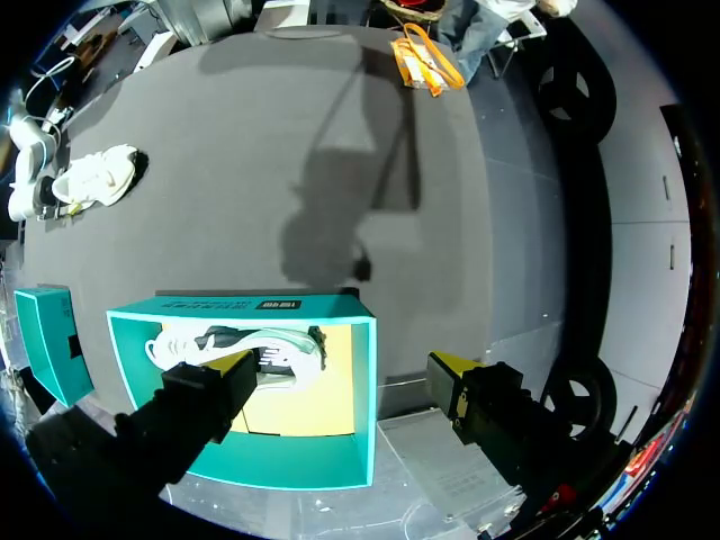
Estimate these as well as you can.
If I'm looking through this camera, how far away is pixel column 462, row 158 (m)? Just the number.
0.393
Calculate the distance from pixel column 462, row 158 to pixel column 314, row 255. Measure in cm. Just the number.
33.9
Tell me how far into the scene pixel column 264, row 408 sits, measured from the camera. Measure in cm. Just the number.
36.3
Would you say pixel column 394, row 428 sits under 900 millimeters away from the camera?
yes
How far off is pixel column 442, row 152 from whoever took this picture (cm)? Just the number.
38.7
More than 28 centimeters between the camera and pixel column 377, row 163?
yes
